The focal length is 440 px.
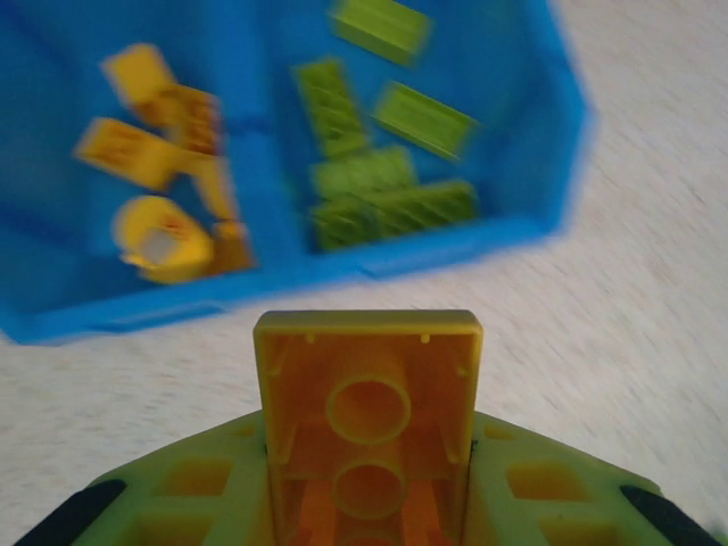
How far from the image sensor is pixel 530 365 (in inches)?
11.01

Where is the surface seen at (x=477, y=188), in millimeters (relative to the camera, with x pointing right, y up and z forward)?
(76, 57, 299)

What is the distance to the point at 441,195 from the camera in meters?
0.280

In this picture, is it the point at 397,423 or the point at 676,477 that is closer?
the point at 397,423

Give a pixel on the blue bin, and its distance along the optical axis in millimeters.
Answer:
[455,241], 240 millimeters

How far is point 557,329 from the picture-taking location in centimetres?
28.4

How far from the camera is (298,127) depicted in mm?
311

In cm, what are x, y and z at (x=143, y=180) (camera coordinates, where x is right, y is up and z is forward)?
(-14.5, 6.1, 28.9)

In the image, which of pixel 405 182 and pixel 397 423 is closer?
pixel 397 423

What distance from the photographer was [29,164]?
0.257m

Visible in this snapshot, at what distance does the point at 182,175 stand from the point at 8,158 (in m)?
0.095

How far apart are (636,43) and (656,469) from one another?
0.297 meters

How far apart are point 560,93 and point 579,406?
0.186 metres

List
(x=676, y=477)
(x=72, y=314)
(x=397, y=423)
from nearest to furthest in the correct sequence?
(x=397, y=423)
(x=72, y=314)
(x=676, y=477)

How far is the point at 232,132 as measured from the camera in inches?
7.67

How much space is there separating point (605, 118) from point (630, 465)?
0.233m

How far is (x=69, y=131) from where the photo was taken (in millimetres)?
302

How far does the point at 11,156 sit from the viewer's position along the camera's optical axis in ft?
0.805
